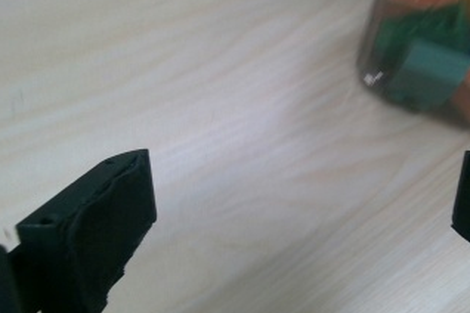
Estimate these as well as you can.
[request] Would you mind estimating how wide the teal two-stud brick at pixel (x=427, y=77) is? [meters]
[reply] I'd put it at 0.033 meters.
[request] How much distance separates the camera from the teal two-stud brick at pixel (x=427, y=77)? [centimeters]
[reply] Roughly 17.6 centimeters from the viewpoint.
